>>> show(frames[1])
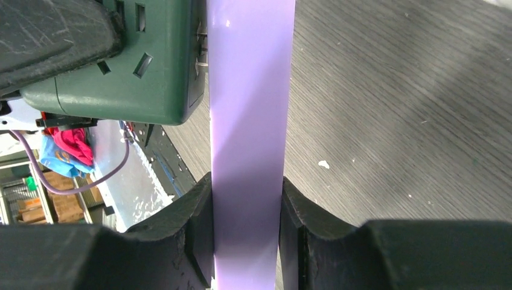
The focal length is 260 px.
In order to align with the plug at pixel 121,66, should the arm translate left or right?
left
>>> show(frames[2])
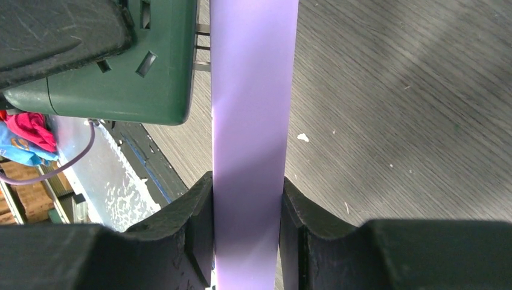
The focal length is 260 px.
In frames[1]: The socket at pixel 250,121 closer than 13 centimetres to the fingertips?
yes
